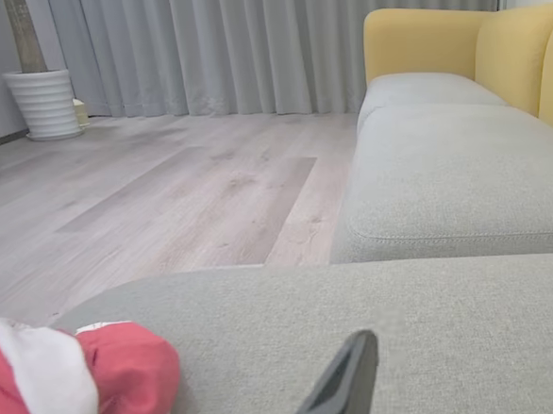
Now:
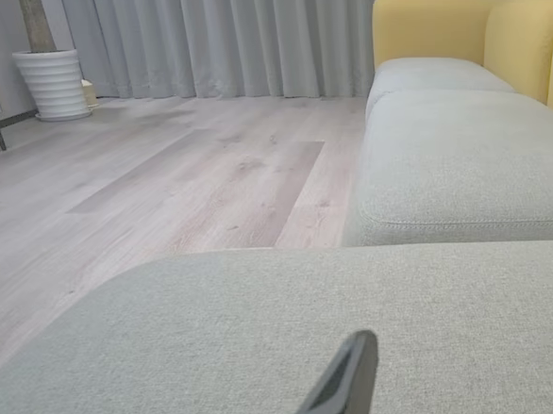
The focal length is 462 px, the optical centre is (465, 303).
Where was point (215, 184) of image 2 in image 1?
[206, 201]
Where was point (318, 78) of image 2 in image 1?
[311, 95]
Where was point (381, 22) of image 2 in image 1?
[372, 38]
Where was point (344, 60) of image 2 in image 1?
[337, 77]
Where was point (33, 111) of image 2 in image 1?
[24, 131]
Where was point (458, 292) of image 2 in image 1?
[446, 311]
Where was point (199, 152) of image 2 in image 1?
[190, 169]
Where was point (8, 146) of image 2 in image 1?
out of view
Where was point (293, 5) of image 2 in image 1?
[284, 23]
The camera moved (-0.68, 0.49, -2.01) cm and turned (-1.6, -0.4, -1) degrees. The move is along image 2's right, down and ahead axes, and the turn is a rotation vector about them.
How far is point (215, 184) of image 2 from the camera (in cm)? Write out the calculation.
Same point in image 1: (206, 201)
Lens distortion: small
With the camera's turn undone = (206, 201) rotated by (1.6, 0.4, 1) degrees = (210, 183)
Parallax in x = 210 − 215 = -5 px, too small to triangulate
Depth ≈ 174.5 cm
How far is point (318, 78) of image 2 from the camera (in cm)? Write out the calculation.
Same point in image 1: (311, 95)
Lens distortion: small
With the camera's turn undone = (311, 95) rotated by (1.6, 0.4, 1) degrees = (316, 77)
Parallax in x = 316 − 318 = -2 px, too small to triangulate
Depth ≈ 345.9 cm
